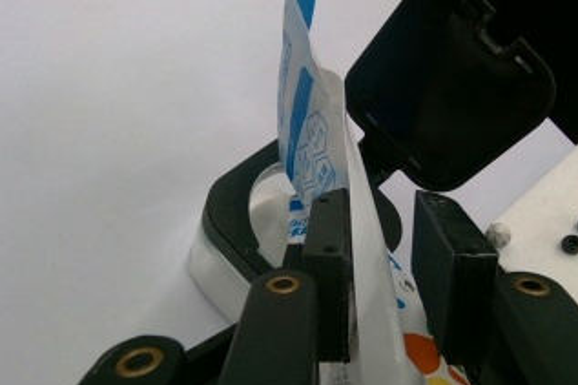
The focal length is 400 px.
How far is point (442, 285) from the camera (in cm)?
8.3
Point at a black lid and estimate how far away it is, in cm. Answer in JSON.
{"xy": [451, 95], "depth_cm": 16.4}
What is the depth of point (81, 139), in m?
0.22
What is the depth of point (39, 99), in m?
0.22
